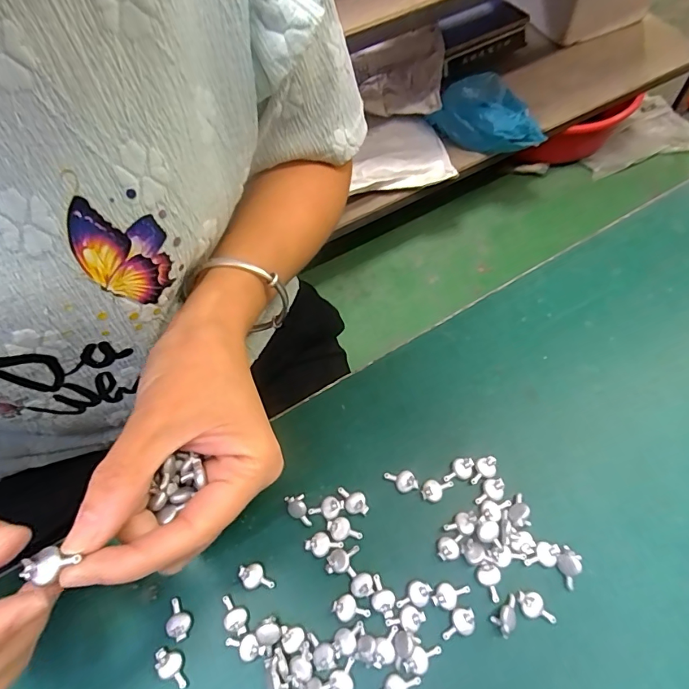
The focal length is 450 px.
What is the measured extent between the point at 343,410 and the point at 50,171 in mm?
177

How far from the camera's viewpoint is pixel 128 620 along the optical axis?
21.8 centimetres

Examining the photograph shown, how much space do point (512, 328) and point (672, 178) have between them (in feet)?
4.55

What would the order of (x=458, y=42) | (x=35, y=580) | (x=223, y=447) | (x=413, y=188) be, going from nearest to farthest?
(x=35, y=580) < (x=223, y=447) < (x=413, y=188) < (x=458, y=42)

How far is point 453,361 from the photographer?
0.898 feet

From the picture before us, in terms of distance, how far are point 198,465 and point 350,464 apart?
94mm

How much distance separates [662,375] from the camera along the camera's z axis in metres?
0.27

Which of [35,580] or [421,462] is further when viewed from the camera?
[421,462]

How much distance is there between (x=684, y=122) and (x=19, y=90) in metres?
1.76

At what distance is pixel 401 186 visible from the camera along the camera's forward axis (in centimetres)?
108.2

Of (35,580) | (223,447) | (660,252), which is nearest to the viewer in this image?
(35,580)

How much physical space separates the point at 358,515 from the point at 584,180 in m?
1.39

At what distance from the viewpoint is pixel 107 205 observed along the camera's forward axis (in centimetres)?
18.2

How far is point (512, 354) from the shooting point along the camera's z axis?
27.4 cm

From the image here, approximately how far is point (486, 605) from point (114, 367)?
0.22 meters

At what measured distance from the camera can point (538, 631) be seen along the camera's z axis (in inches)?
8.13

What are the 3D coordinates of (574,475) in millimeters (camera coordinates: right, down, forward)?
(122, 70, 241)

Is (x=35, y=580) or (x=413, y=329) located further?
(x=413, y=329)

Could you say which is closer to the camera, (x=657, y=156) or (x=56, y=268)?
(x=56, y=268)

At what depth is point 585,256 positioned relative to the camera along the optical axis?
1.008ft

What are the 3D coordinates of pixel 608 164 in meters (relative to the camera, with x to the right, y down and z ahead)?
(0.788, -0.538, 1.350)

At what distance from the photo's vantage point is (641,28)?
1.35m

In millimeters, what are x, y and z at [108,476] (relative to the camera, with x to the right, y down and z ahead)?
(-81, 45, 156)
